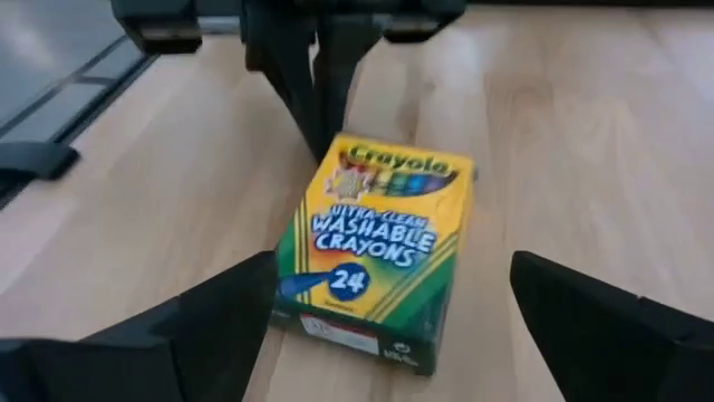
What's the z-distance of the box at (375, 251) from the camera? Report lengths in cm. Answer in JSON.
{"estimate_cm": 14.5}

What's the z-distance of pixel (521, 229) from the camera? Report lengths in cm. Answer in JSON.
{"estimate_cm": 18.3}

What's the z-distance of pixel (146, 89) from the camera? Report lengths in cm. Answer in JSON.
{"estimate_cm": 28.4}

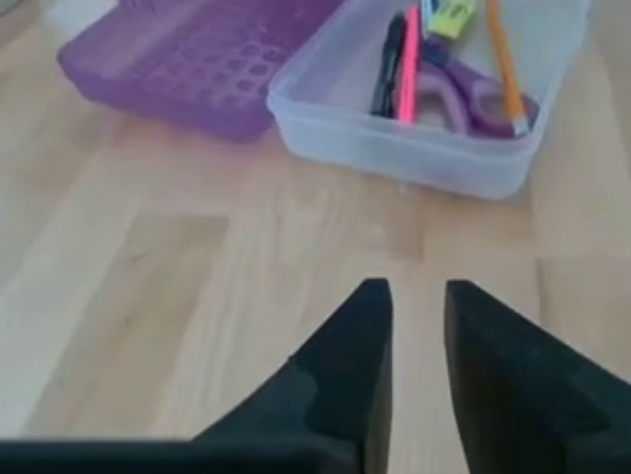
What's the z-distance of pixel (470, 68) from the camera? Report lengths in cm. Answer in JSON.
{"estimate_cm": 36.1}

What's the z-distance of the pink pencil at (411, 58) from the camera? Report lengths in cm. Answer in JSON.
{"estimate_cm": 35.7}

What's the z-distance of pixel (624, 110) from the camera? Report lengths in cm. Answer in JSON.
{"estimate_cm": 32.5}

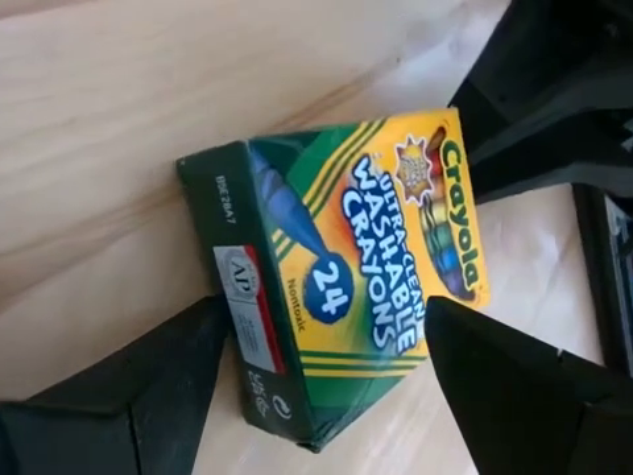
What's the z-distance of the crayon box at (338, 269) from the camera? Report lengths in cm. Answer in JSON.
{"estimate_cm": 10.2}

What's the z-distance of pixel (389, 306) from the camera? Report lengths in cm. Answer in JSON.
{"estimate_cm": 11.4}

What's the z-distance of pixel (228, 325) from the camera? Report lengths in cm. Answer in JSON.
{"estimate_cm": 11.0}

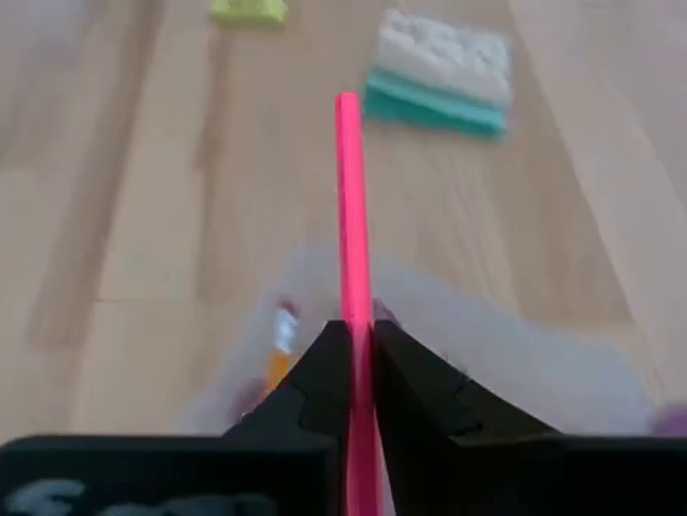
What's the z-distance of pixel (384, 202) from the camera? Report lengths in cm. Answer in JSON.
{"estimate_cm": 23.5}

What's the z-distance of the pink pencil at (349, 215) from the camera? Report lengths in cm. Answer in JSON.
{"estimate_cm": 11.4}

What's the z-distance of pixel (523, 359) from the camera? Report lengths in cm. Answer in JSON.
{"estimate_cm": 19.8}

